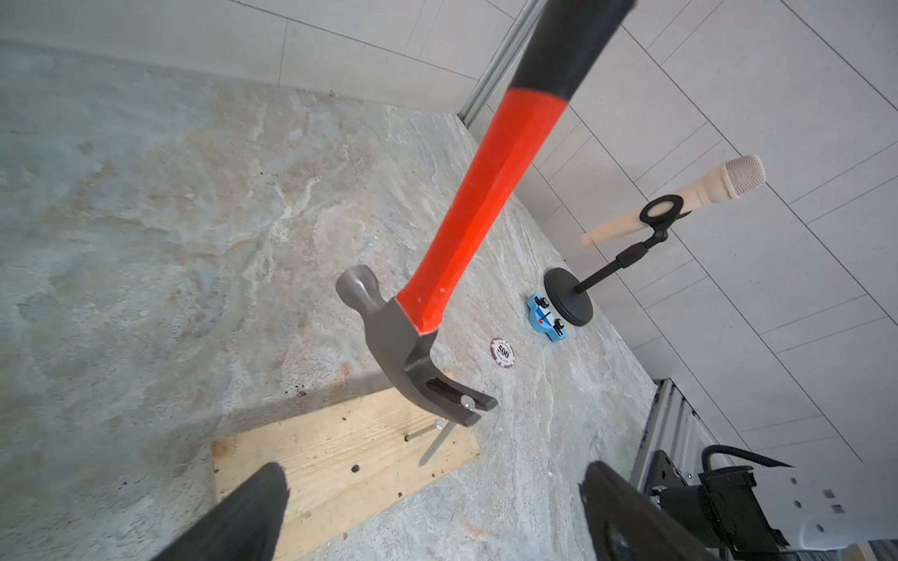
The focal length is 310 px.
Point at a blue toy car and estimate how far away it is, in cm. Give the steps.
Location: (546, 318)
Opposite edges: (529, 297), (557, 341)
Apparent size = √((557 - 529)² + (341 - 297)²) = 52 px
Actual size ≈ 7.7 cm
Depth = focal length × actual size / apparent size = 310 × 7.7 / 52 = 45.9 cm
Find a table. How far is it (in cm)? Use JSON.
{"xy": [146, 219], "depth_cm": 26.5}
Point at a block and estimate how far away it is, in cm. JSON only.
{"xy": [330, 461], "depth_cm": 21.7}
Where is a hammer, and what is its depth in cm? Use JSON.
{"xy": [388, 349], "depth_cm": 15.6}
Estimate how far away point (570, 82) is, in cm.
8.6
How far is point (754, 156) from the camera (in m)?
0.381
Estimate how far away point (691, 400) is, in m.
0.633
